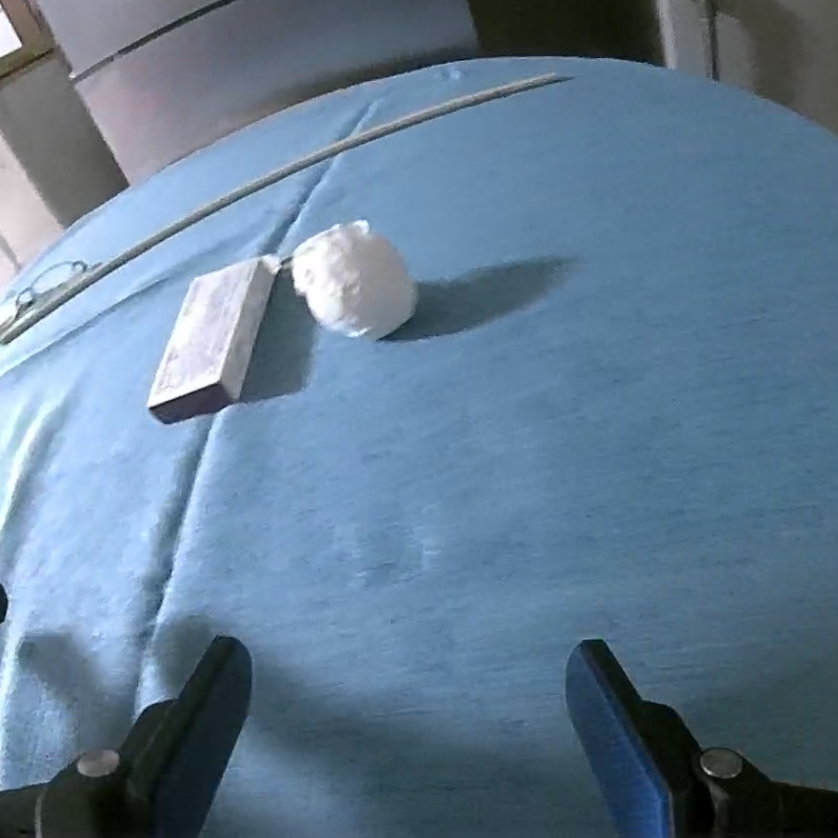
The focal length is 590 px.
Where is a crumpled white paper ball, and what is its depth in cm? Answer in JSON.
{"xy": [357, 280], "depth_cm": 23.4}
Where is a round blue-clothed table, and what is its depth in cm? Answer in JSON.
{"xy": [679, 411], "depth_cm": 18.8}
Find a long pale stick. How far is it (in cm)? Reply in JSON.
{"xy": [313, 157], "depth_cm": 43.0}
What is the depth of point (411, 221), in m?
0.32
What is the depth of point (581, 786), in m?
0.13
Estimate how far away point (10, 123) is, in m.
0.73
